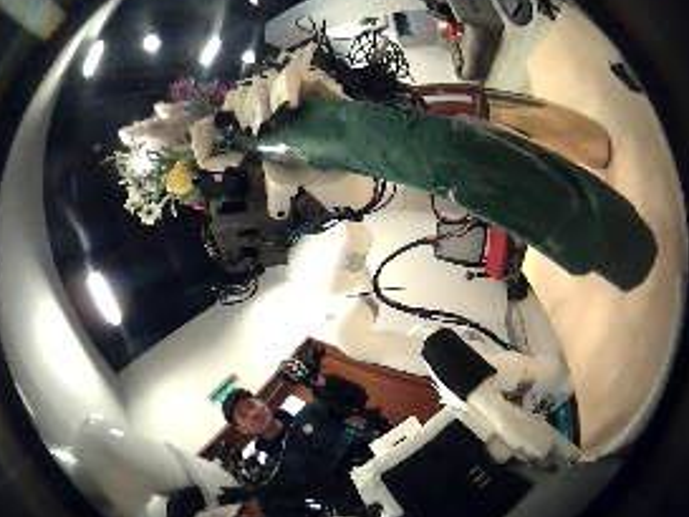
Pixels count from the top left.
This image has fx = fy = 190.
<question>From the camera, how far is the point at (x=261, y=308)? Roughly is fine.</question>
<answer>It's 9ft away.</answer>
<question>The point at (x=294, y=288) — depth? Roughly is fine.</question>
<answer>Around 10ft.</answer>
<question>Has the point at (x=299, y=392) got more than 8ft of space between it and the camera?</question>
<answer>no</answer>
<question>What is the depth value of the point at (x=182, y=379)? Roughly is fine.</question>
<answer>Maybe 5ft.</answer>
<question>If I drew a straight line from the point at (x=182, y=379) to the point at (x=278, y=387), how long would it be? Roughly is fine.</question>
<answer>My estimate is 4ft.</answer>
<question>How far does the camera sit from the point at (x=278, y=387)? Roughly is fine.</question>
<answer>The camera is 6ft from the point at (x=278, y=387).</answer>
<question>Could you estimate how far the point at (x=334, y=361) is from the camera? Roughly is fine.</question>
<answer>Roughly 6ft from the viewpoint.</answer>
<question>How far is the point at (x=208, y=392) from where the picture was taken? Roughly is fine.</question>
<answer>It's roughly 5ft from the lens.</answer>
